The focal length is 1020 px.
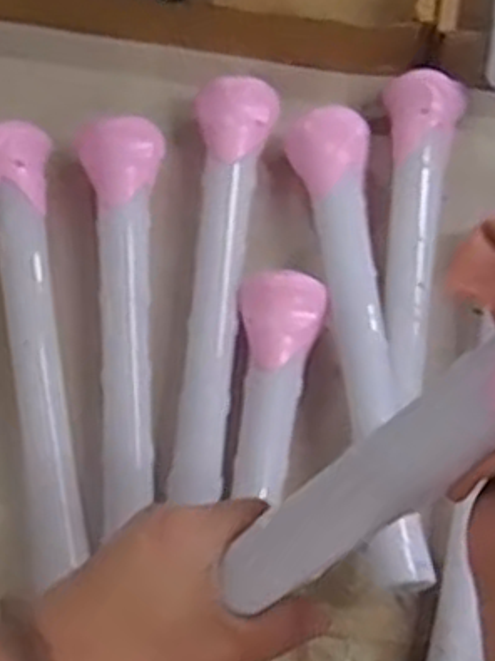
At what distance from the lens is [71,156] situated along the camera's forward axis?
704 millimetres

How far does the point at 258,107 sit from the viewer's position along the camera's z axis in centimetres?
67.5

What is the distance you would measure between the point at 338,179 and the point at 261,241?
71 mm

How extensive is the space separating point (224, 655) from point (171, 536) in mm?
48

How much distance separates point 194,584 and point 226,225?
0.31 meters

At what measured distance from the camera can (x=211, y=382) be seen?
2.028 feet

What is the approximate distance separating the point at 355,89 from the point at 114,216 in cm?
20.3

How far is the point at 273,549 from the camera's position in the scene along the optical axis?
36.9 centimetres

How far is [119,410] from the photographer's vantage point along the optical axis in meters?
0.61

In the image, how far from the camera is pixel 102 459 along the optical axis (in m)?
0.60

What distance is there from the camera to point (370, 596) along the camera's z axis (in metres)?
0.59

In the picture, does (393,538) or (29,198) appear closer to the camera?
(393,538)

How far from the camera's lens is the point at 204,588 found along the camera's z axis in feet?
1.23

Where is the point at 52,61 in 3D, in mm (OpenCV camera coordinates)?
(-140, -193, 739)

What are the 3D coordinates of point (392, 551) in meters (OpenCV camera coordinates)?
(0.077, 0.117, 0.541)

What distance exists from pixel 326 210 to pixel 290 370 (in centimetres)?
11.4

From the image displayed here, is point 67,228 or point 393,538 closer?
point 393,538

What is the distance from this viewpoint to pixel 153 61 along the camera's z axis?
29.37 inches

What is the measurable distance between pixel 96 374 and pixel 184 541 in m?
0.26

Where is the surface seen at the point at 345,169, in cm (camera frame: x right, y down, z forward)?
(6.3, -10.3, 65.7)
